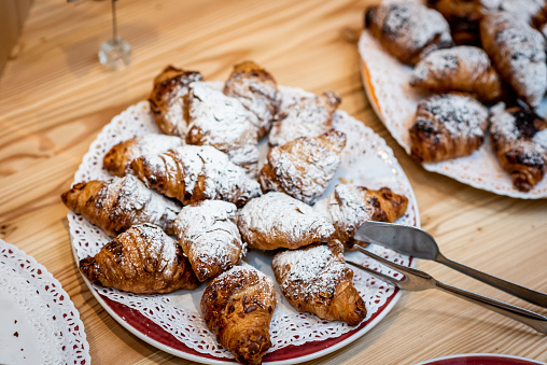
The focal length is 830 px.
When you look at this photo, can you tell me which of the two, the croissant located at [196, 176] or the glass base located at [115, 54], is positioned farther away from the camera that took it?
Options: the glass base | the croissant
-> the glass base
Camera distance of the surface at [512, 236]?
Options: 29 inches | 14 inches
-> 29 inches
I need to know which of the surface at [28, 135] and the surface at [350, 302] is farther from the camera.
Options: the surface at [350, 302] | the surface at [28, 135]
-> the surface at [28, 135]
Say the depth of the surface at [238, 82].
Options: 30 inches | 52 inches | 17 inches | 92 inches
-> 30 inches
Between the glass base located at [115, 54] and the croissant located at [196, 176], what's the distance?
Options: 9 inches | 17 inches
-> 9 inches
